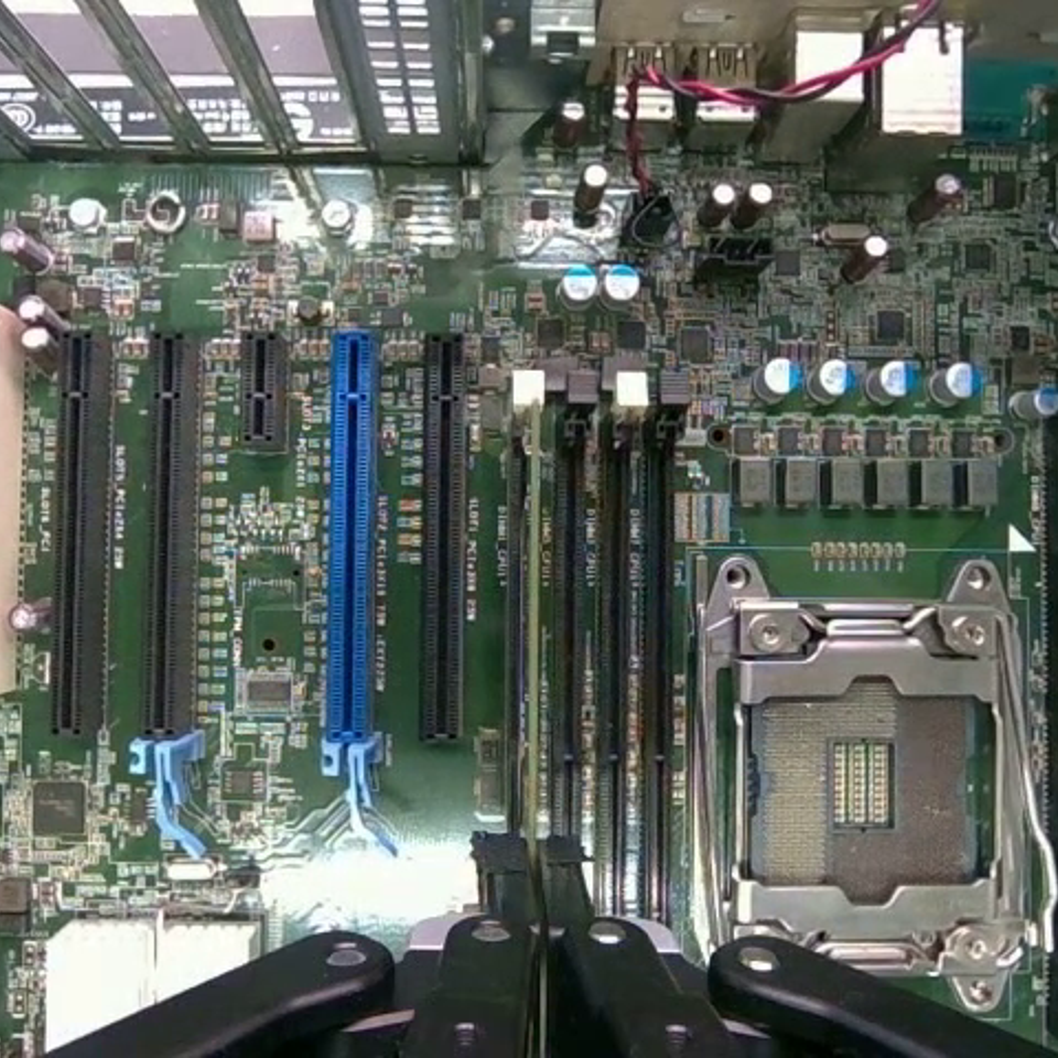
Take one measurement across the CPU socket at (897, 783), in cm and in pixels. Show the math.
Real size ~ 7.8 cm
Endpoints: (692, 780), (1033, 786)
Size in the image = sqrt((1033 - 692)**2 + (786 - 780)**2) = 341 px
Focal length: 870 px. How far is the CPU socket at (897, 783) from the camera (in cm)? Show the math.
Depth = focal length * real size / size in the image = 870 * 7.8 / 341 = 19.9 cm
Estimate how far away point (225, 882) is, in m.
0.196
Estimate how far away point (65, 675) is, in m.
0.192
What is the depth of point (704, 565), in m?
0.200
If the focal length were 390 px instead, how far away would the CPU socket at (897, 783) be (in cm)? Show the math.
Depth = focal length * real size / size in the image = 390 * 7.8 / 341 = 8.9 cm
